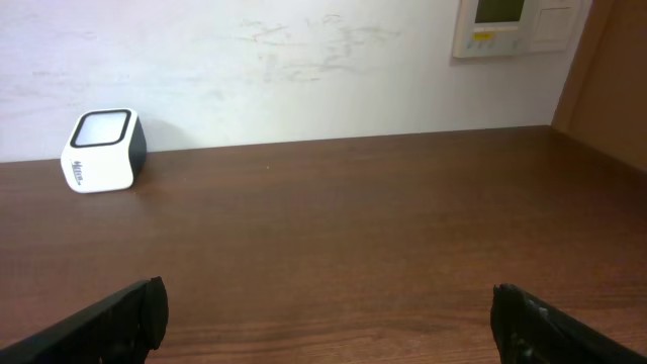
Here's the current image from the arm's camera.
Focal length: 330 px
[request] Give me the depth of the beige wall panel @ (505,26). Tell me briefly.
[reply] About 0.582 m.
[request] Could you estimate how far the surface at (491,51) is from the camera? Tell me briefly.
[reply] 0.601 m from the camera.
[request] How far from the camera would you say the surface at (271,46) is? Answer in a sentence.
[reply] Its depth is about 0.551 m.
